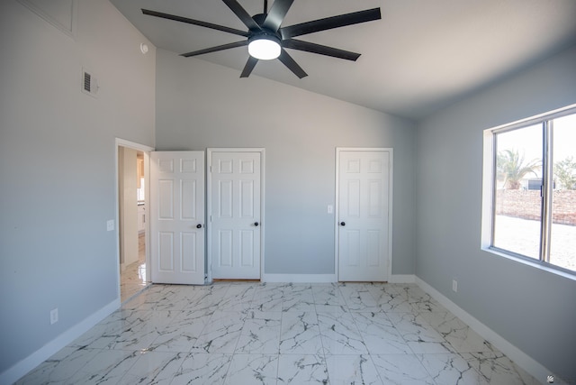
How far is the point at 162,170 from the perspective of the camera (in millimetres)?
3318

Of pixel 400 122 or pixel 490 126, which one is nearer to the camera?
pixel 490 126

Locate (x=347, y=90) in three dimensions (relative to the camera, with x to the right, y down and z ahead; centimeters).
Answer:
(84, -142, 302)

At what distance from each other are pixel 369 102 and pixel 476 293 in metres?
2.68

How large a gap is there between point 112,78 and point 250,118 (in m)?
1.72

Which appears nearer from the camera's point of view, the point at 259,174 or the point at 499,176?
the point at 499,176

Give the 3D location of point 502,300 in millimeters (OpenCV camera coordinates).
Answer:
(2012, 1012, 2027)

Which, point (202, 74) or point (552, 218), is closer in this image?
point (552, 218)

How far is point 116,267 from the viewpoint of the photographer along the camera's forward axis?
2646mm

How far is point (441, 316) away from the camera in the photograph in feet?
8.41

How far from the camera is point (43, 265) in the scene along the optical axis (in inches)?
73.2

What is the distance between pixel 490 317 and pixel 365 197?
1.91 m

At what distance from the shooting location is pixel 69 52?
2057 millimetres

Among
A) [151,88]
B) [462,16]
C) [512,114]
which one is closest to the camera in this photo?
[462,16]

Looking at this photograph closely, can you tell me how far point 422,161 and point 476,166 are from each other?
949 mm

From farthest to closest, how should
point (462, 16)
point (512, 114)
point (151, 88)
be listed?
1. point (151, 88)
2. point (512, 114)
3. point (462, 16)

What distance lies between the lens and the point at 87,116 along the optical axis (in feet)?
7.41

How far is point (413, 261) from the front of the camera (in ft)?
11.3

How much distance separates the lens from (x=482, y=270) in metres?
2.26

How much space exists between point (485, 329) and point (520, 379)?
0.50 metres

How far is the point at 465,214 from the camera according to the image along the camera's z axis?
2.50 meters

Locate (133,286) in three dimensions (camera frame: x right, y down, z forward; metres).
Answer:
(-2.31, 1.40, 3.24)

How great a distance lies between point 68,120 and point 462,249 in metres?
4.38
